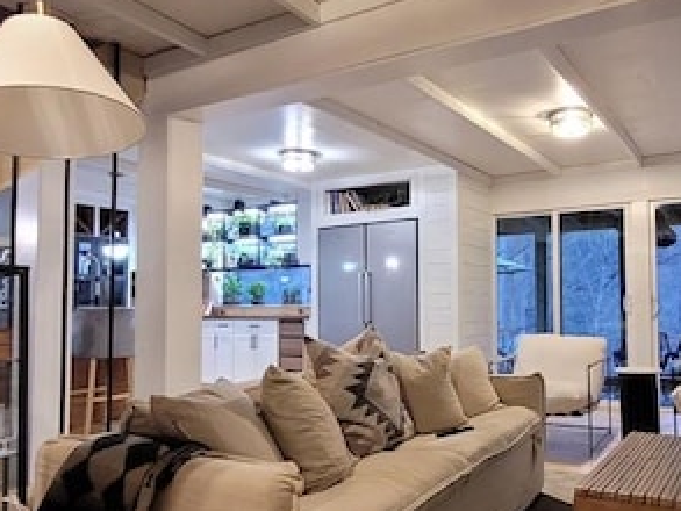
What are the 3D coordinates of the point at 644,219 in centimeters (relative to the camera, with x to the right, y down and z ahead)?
(305, -36, 560)

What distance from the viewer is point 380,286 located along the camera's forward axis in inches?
253

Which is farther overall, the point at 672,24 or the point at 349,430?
the point at 672,24

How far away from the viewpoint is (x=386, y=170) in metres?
6.27

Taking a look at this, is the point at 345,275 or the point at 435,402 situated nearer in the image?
the point at 435,402

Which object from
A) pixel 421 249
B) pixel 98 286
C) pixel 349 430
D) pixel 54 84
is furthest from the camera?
pixel 98 286

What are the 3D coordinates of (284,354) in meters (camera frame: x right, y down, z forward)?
(-0.47, 0.97, 6.03)

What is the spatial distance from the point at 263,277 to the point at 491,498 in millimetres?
5370

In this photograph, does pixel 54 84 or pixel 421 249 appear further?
pixel 421 249

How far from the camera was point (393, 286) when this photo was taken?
250 inches

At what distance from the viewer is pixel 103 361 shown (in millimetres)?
4709

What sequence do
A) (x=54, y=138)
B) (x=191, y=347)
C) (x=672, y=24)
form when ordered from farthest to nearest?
(x=191, y=347), (x=672, y=24), (x=54, y=138)

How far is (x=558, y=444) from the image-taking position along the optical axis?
4401 mm

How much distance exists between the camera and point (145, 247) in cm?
361

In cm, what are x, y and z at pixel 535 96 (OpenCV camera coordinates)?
(135, -107, 399)

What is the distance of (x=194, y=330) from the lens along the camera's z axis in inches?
140

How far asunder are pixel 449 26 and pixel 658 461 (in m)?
1.91

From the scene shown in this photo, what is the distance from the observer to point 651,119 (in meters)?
4.44

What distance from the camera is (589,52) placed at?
3.30 meters

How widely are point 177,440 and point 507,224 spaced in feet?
17.8

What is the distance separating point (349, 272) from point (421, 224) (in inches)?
39.2

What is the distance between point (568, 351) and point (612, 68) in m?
2.13

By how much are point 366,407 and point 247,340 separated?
4.19 m
